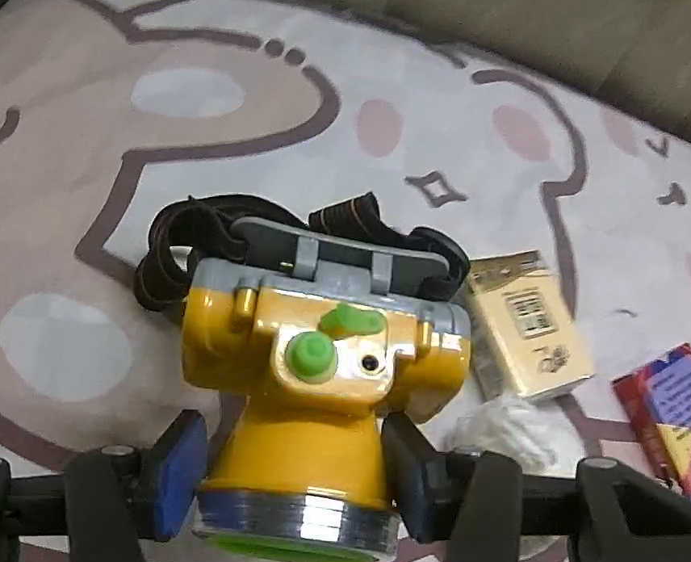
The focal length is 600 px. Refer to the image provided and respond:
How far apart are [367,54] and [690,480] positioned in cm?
32.6

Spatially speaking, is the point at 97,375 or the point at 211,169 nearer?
the point at 97,375

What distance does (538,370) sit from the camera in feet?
0.880

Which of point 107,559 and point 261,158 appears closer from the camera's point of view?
point 107,559

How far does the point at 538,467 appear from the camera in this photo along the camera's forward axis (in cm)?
22.1

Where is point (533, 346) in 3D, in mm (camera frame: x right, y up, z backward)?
(89, -31, -274)

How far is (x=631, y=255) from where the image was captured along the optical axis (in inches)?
14.35

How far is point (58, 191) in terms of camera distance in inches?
10.95

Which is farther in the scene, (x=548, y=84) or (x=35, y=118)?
(x=548, y=84)

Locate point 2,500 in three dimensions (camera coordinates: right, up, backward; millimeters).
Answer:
(-51, -33, -75)

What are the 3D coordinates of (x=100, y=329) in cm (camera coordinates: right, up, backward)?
(-10.7, -2.2, -24.9)

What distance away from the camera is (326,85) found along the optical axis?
1.179 ft

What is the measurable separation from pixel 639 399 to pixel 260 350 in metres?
0.248

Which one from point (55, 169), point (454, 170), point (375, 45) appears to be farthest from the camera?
point (375, 45)

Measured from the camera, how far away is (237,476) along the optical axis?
0.119 m

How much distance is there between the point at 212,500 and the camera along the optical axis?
0.118 meters

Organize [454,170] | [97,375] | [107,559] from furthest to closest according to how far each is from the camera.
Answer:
[454,170]
[97,375]
[107,559]

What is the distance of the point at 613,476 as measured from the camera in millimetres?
93

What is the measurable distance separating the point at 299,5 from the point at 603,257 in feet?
0.861

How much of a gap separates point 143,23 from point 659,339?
0.381 m

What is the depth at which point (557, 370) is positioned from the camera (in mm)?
272

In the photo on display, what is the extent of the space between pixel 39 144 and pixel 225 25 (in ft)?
0.482

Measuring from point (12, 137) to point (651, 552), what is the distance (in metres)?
0.334
